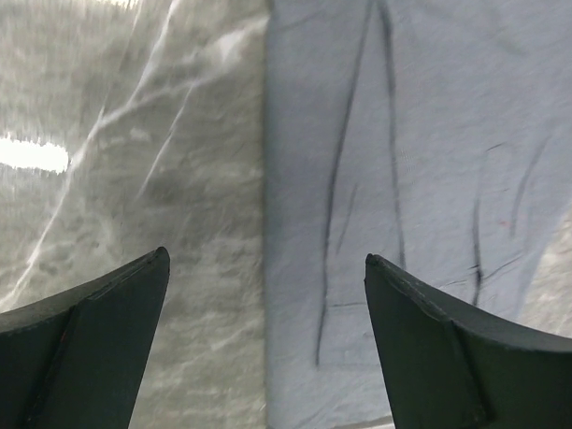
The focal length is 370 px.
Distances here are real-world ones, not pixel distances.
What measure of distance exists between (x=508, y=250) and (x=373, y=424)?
0.637ft

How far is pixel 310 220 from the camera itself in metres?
0.218

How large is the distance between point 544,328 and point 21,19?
18.91 inches

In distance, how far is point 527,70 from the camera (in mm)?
234

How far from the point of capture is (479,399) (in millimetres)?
65

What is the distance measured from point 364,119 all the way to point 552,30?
13.8 centimetres

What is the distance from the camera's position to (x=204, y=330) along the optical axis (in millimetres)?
221

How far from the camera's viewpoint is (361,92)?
0.197 metres

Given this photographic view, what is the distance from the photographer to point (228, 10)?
6.23 inches

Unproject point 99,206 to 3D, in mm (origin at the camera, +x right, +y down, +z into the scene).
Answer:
(-88, -4, 170)

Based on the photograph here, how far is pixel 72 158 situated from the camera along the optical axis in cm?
15.8

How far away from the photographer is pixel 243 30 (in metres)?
0.164

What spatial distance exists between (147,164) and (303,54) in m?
0.092

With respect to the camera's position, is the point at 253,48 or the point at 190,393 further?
the point at 190,393

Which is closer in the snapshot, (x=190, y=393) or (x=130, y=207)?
(x=130, y=207)

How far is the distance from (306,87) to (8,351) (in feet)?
0.531

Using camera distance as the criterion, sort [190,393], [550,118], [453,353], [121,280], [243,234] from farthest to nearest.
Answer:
1. [550,118]
2. [190,393]
3. [243,234]
4. [121,280]
5. [453,353]

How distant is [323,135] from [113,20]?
0.363 feet

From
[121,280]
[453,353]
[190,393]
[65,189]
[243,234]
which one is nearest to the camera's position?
[453,353]

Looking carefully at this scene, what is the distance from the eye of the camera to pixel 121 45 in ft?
0.487

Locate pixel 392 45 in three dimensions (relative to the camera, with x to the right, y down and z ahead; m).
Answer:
(0.056, -0.089, 0.193)

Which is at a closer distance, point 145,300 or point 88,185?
point 145,300

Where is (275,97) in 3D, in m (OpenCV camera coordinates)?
(-0.005, -0.058, 0.181)
